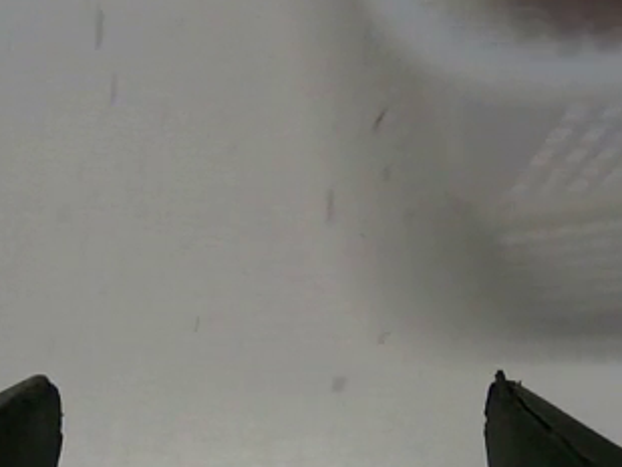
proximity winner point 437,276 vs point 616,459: Point 616,459
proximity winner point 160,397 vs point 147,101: Point 160,397
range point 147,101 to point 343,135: 8 centimetres
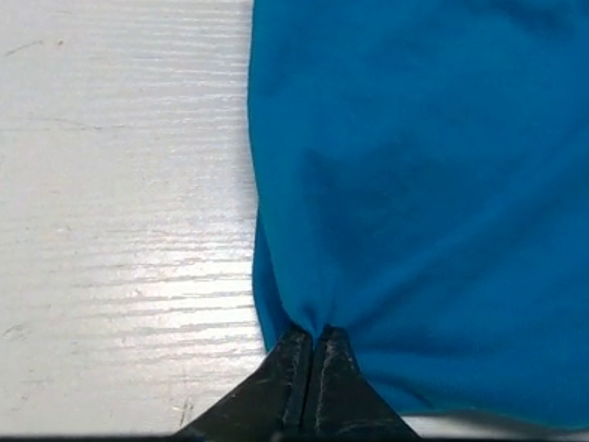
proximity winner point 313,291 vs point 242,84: Point 313,291
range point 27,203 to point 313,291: 8 centimetres
